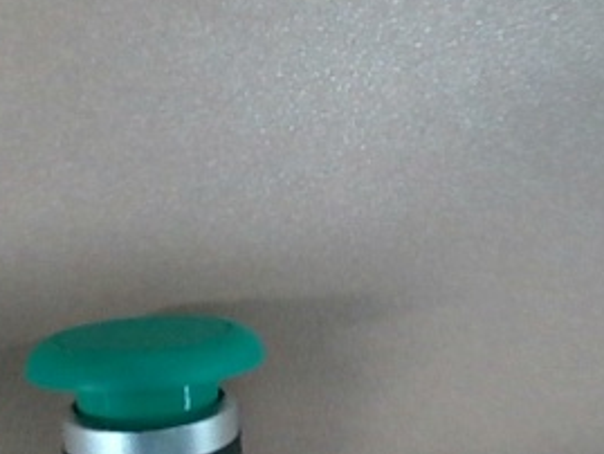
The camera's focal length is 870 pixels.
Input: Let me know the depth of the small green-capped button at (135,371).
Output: 0.13 m.
